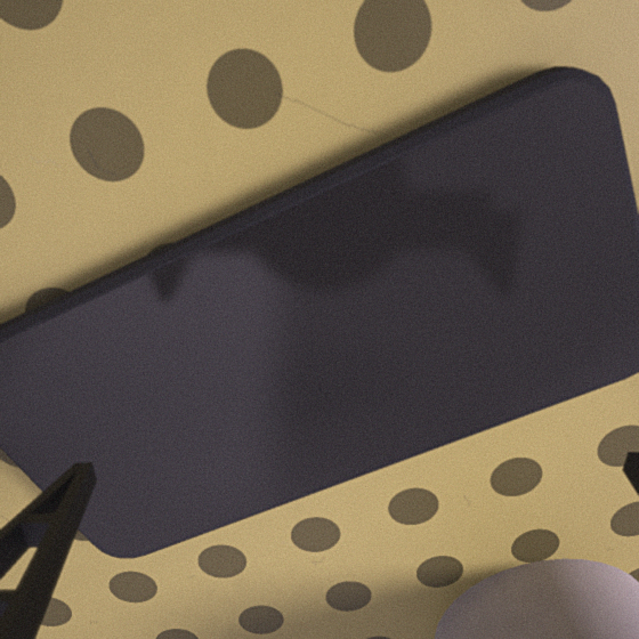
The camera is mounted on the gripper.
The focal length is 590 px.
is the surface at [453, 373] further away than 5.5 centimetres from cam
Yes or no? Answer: Yes
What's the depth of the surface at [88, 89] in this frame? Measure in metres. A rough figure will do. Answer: Roughly 0.11 metres
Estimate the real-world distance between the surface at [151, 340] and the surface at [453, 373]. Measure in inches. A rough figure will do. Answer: Roughly 3 inches
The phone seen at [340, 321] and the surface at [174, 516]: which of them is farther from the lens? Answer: The surface at [174, 516]
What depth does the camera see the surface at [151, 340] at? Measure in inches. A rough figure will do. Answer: Roughly 5 inches
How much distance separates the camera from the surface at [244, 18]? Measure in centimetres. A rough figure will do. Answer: Roughly 11 centimetres
